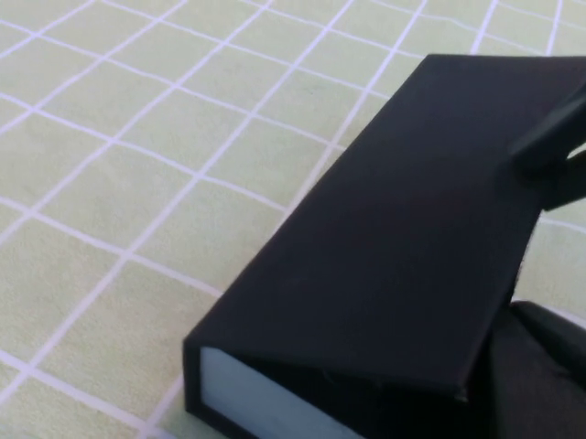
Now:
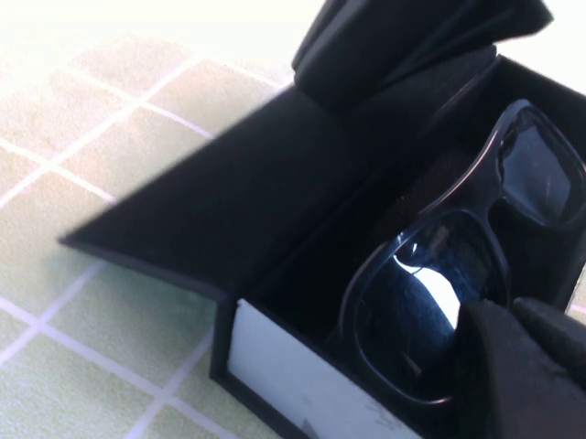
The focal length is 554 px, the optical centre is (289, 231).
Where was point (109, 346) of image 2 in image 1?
[94, 384]
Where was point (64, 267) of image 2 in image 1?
[49, 312]
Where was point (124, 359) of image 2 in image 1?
[108, 396]
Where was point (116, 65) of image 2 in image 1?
[89, 105]
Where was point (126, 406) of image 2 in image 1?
out of view
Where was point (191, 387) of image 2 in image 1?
[173, 417]
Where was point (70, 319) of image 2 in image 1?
[57, 362]
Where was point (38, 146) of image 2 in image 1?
[19, 195]
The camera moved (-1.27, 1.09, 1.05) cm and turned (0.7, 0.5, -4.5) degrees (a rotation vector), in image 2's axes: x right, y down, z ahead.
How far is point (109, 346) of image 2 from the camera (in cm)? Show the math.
In image 1: (94, 384)
Lens distortion: small
With the camera's turn undone = (94, 384) rotated by (-0.7, -0.5, 4.5) degrees = (76, 376)
Shift in x = 76 - 109 = -33 px
Pixels from centre = 76 - 289 = -213 px
Depth = (focal length · move right - pixels from centre · move ahead) / shift = (554 · (-1.27) - (-213) · 1.05) / (-33) = (-703.58 - (-223.65)) / (-33) = -479.93 / (-33) = 14.5 cm
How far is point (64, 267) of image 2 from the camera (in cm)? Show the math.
In image 1: (49, 312)
Lens distortion: small
With the camera's turn undone = (49, 312) rotated by (-0.7, -0.5, 4.5) degrees = (37, 300)
Shift in y = 300 - 267 = 33 px
Pixels from centre = 300 - 231 = 69 px
Depth = (focal length · move down - pixels from centre · move ahead) / shift = (554 · 1.09 - 69 · 1.05) / 33 = (603.86 - 72.45) / 33 = 531.41 / 33 = 16.1 cm
